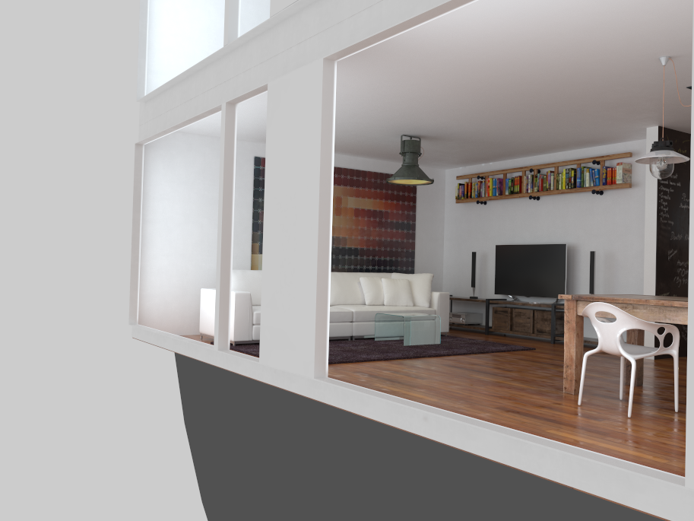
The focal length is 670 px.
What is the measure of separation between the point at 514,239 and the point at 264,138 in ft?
12.4

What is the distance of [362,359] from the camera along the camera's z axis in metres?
6.45

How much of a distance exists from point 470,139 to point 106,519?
6158mm

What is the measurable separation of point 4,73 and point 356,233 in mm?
4905

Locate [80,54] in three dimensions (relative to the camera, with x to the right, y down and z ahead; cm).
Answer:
(-346, -268, 881)

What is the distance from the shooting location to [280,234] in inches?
190

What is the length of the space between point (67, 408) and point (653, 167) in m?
7.02

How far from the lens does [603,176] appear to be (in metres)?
8.14

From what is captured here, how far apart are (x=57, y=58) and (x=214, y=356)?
16.3 feet

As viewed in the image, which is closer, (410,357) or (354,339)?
(410,357)

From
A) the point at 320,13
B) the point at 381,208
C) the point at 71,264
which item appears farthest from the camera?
the point at 381,208

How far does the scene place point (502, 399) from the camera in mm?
4696

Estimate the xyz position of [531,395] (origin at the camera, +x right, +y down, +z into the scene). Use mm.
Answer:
(1339, 981, 4866)

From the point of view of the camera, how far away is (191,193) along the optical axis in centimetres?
844

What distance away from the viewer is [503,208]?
9.72 meters

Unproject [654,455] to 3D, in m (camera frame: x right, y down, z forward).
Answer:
(1.53, 0.97, 3.33)

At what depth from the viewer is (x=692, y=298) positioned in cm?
230

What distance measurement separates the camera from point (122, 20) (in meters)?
9.03

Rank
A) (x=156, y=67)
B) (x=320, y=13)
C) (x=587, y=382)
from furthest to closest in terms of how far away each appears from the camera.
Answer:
(x=156, y=67), (x=587, y=382), (x=320, y=13)

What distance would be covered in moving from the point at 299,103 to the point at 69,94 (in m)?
5.46

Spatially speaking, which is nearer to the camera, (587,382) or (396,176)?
(587,382)

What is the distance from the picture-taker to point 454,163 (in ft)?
33.1

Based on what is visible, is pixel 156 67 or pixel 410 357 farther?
pixel 156 67
